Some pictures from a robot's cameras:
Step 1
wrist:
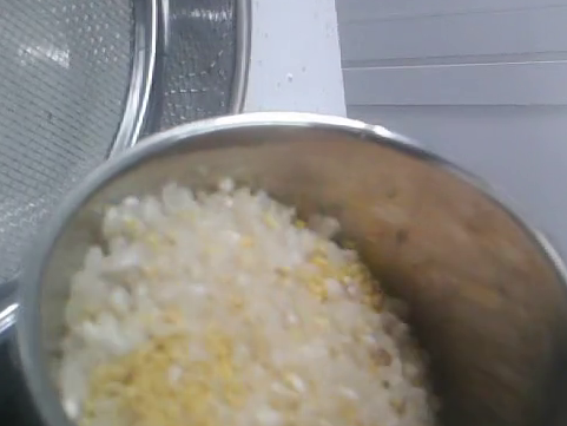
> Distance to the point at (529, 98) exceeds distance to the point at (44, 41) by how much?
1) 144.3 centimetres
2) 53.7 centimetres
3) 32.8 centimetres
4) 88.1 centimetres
2) 53.7 centimetres
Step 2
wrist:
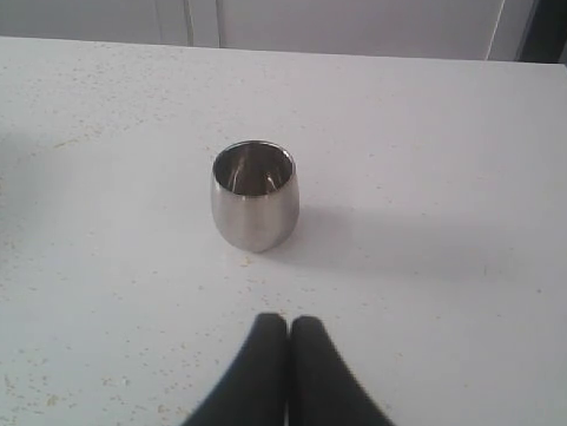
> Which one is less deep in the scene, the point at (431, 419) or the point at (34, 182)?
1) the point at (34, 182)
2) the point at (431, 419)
2) the point at (431, 419)
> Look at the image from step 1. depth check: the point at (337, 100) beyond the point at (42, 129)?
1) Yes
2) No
1) Yes
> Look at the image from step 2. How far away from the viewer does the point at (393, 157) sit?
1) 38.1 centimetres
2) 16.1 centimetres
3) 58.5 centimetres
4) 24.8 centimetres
3) 58.5 centimetres
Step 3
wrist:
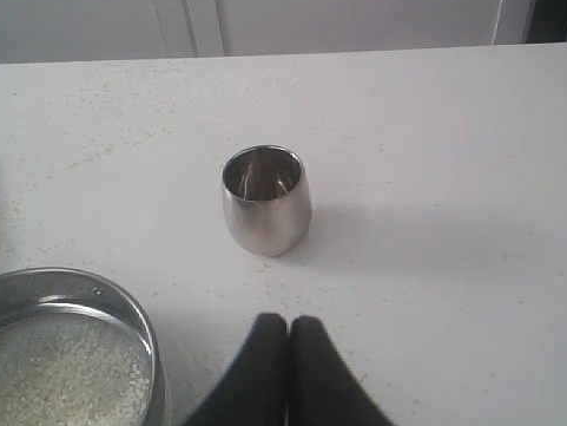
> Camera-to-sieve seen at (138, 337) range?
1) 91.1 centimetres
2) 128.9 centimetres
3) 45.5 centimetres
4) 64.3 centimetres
3) 45.5 centimetres
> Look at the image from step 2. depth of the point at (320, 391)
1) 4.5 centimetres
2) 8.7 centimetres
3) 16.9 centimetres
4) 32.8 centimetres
2) 8.7 centimetres
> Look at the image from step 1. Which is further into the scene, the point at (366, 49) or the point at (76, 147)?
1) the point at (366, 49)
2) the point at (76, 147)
1) the point at (366, 49)
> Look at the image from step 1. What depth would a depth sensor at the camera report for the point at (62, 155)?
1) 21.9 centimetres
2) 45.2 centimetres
1) 21.9 centimetres
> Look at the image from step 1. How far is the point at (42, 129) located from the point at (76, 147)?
1.5 centimetres
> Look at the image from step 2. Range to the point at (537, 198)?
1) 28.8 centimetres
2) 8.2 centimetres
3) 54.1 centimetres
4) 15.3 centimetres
3) 54.1 centimetres
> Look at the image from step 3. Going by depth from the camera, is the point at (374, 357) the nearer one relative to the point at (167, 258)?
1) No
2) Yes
2) Yes
